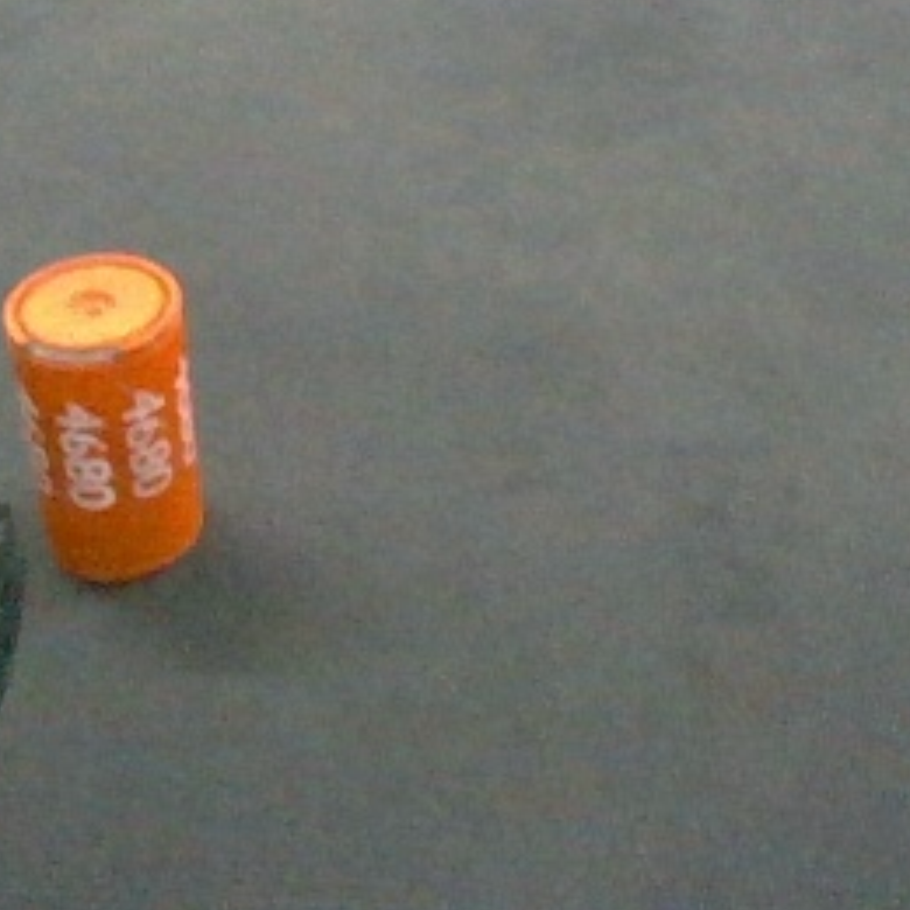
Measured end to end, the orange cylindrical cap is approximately 9.0 centimetres.
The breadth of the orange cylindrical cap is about 4.3 centimetres.
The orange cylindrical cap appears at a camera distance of 36.4 centimetres.
